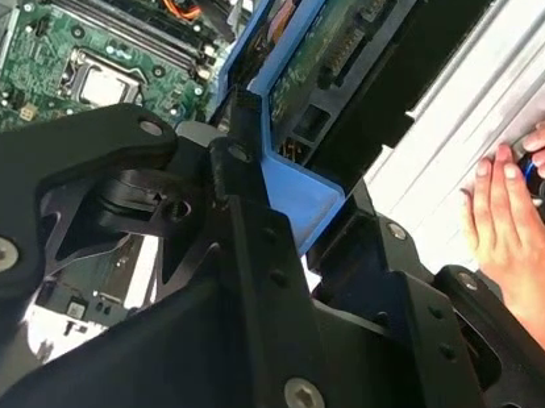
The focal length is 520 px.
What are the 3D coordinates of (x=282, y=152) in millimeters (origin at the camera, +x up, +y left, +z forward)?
(14, -3, 138)

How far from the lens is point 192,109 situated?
1.554 ft

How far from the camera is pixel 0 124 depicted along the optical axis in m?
0.482

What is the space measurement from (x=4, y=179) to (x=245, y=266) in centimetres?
4.0

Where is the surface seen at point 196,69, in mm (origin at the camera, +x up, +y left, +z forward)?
(115, 65, 438)

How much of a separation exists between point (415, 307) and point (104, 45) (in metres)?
0.413

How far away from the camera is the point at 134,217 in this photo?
112mm

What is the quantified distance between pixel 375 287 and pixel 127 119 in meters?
0.065

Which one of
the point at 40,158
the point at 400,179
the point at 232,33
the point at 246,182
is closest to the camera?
the point at 40,158

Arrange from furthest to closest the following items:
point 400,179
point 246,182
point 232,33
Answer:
point 400,179
point 232,33
point 246,182

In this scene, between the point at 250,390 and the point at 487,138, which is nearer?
the point at 250,390

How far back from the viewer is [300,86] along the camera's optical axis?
0.138 meters

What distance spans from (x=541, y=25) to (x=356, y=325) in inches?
17.86

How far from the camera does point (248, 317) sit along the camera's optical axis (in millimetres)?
75

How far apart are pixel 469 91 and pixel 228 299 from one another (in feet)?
1.518

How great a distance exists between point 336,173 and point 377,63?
0.099 ft

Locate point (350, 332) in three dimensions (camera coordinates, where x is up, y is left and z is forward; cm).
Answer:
(-2.2, -1.4, 9.3)

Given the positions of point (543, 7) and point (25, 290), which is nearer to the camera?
point (25, 290)

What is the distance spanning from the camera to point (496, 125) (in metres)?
0.507

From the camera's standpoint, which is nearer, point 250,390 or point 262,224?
point 250,390

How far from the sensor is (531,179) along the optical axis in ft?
1.640

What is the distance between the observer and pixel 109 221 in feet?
0.355

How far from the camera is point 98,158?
95mm
